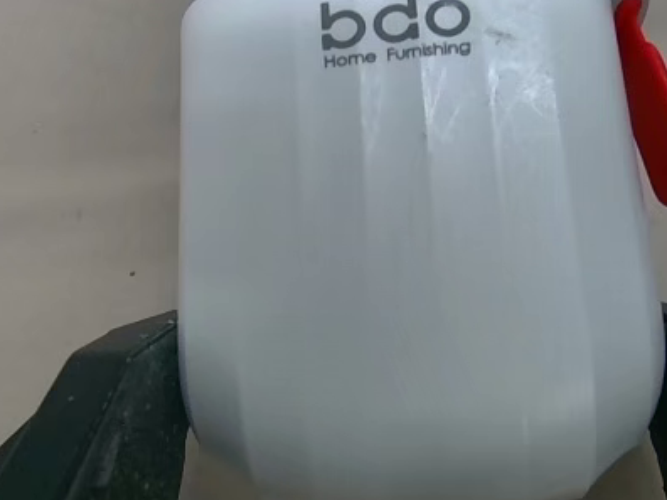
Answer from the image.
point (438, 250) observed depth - 2.9 inches
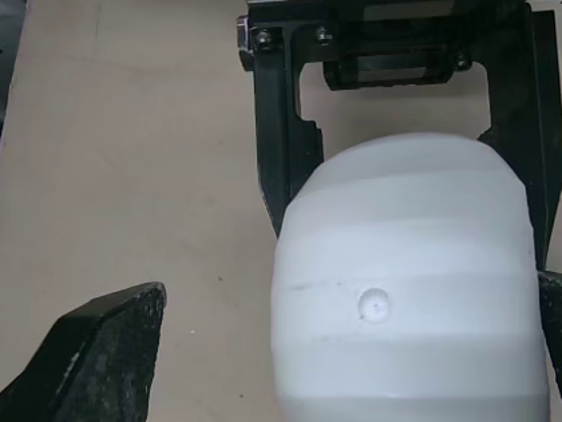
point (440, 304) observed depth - 3.3 inches
